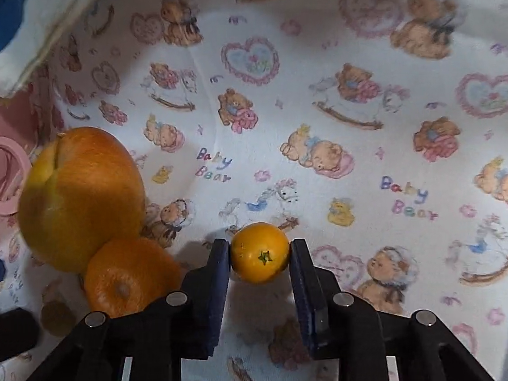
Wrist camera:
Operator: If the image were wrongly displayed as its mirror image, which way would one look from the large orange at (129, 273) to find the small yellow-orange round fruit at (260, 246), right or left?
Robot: left
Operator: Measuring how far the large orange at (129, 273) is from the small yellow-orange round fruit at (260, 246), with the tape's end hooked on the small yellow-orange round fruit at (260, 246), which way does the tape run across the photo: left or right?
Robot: left
